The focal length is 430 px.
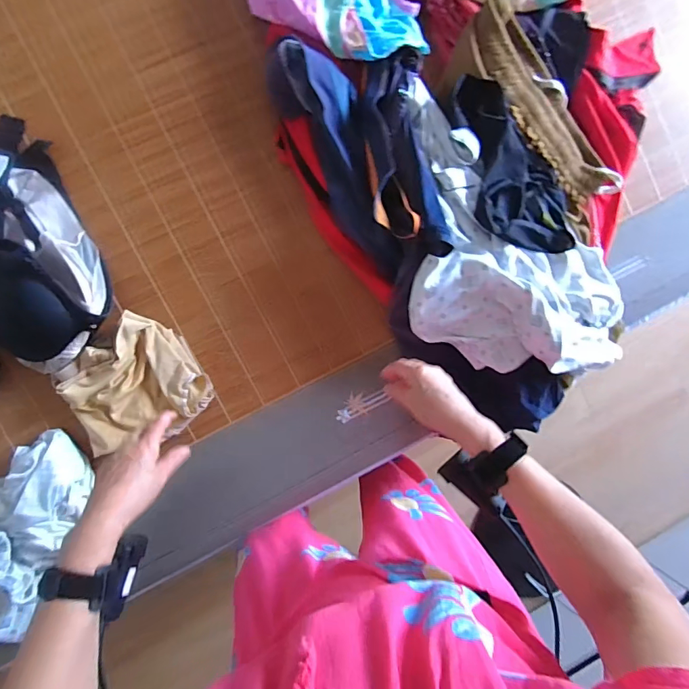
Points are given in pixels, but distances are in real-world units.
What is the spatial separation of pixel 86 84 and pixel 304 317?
46.8 centimetres

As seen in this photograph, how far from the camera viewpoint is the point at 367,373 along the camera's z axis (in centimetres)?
72.9

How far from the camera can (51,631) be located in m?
0.360

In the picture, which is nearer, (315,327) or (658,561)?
(315,327)

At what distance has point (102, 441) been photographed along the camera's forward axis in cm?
65.0

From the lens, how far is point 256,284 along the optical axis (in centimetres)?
67.8

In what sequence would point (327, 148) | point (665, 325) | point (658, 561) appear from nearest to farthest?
point (327, 148) → point (665, 325) → point (658, 561)

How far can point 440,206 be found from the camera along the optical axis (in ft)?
1.992

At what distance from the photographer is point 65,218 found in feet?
2.094

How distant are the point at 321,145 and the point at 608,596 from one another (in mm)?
633

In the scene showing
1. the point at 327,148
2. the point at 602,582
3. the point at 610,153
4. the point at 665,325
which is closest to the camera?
the point at 602,582

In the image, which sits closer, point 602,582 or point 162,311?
point 602,582

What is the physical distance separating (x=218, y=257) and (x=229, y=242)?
0.029m

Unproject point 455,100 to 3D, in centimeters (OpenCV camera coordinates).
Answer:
(16.4, -36.1, 63.2)

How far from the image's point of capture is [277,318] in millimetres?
689

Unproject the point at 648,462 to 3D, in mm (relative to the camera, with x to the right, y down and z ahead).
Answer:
(1105, 429, 1553)

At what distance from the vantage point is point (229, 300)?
2.206 ft

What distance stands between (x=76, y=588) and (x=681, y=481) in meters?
1.905

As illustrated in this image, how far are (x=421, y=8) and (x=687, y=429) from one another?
64.38 inches

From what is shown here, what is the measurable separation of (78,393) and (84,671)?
0.380 m

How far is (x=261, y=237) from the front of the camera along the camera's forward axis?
2.217ft

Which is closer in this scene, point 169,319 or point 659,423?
point 169,319

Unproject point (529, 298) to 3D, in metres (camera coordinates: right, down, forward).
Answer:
(0.260, -0.065, 0.600)
